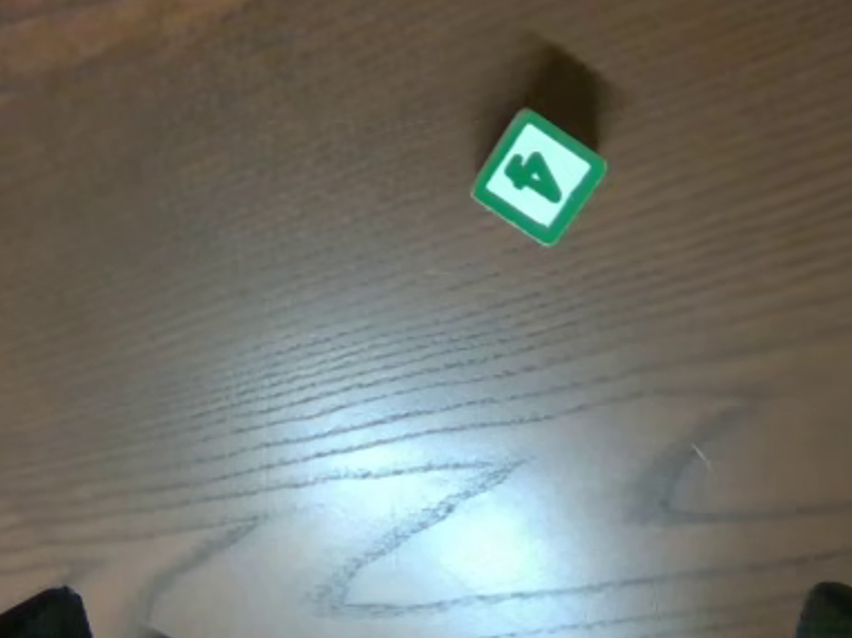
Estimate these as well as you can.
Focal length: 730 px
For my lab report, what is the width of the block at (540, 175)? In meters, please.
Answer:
~0.030 metres
